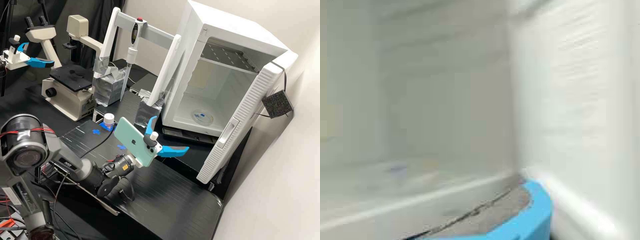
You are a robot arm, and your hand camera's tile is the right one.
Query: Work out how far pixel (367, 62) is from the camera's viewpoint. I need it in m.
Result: 0.642
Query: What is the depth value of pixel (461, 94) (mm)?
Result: 544
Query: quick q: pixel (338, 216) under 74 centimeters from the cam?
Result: yes
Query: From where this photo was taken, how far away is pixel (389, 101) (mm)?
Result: 653
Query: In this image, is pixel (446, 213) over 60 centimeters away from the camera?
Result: no
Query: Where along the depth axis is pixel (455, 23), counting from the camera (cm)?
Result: 54.6
